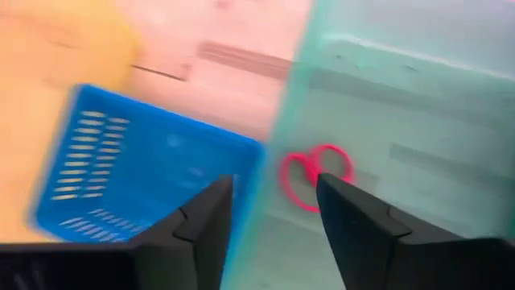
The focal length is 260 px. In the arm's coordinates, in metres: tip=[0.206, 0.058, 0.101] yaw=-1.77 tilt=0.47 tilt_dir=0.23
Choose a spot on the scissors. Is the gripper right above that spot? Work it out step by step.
Scissors: at (310, 159)
Where the gripper would land: (296, 173)
Gap right in the picture ≈ 0.011 m
Gap up in the picture ≈ 0.011 m
Picture right, in the arm's axes = (cos(yaw), sin(yaw)) = (cos(-1.77), sin(-1.77)) = (-0.198, -0.980)
Picture up, in the arm's axes = (-sin(yaw), cos(yaw)) = (0.980, -0.198)
Move = gap right × picture right + gap up × picture up = 0.011 × (-0.198, -0.980) + 0.011 × (0.980, -0.198) = (0.009, -0.013) m
New position = tip + move = (0.206, 0.058) + (0.009, -0.013) = (0.215, 0.045) m
Length of the move = √(0.009² + (-0.013)²) = 0.016 m
Lined up (within 0.02 m)? 0.016 < 0.02, so yes
